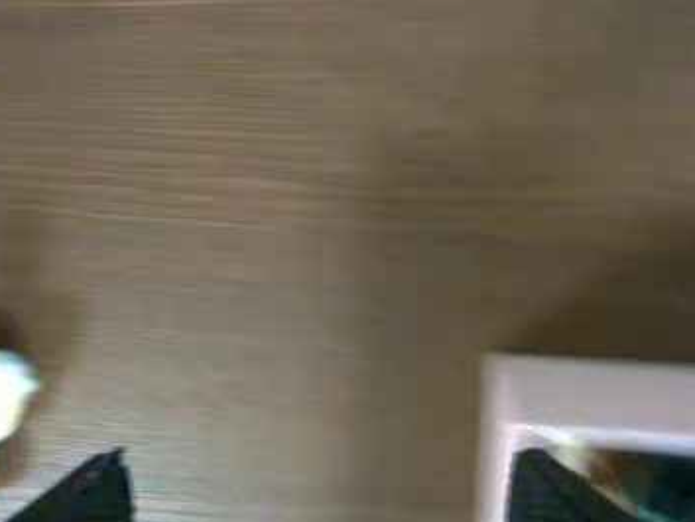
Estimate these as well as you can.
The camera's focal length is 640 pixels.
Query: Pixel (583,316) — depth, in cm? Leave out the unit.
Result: 28.1
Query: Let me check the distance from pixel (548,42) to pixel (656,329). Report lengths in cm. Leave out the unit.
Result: 13.2
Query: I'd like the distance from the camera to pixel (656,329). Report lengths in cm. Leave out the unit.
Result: 27.7
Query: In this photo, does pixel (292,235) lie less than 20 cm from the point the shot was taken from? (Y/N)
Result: N.
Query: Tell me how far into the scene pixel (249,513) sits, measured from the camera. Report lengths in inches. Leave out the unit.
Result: 12.2
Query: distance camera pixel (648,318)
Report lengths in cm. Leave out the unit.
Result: 27.7
